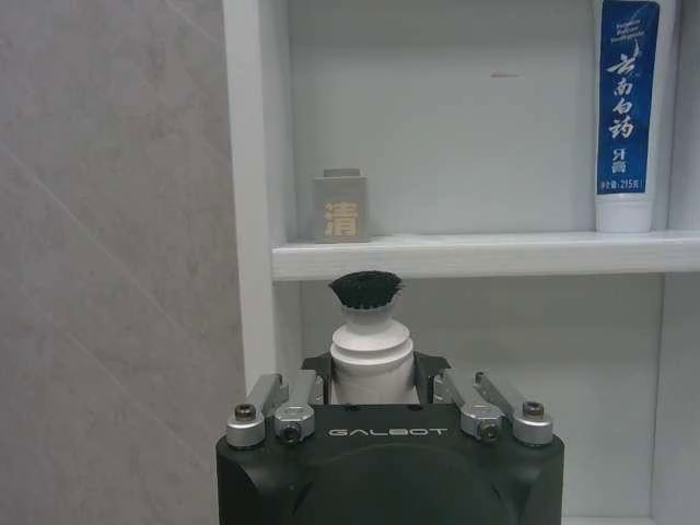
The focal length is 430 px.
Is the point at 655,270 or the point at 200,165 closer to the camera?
the point at 655,270

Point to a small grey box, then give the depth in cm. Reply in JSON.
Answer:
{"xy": [340, 203], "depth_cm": 26.2}

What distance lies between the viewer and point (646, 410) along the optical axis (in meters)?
0.329

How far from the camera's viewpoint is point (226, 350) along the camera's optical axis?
338 millimetres

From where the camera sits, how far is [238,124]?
0.714ft

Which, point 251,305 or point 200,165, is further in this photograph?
point 200,165

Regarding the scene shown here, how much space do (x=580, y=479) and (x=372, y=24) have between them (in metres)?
0.382

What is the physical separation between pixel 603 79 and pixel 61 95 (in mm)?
391

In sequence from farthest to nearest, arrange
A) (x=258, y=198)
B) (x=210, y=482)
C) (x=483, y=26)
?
1. (x=210, y=482)
2. (x=483, y=26)
3. (x=258, y=198)

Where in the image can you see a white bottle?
[371,352]

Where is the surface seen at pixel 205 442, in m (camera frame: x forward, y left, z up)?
(0.344, 0.119, -0.141)

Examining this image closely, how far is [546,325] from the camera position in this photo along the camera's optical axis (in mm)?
327

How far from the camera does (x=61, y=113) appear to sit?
325 millimetres

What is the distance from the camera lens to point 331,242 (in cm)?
26.3

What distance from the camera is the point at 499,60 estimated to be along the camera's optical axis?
0.992ft

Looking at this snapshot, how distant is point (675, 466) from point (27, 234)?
515 millimetres

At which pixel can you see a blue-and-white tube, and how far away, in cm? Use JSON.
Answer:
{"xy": [626, 115], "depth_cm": 27.4}

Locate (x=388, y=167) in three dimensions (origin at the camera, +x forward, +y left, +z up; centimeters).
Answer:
(31.3, -2.6, 7.3)

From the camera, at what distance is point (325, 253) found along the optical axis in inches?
9.14

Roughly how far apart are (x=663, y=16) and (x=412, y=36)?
0.510 ft
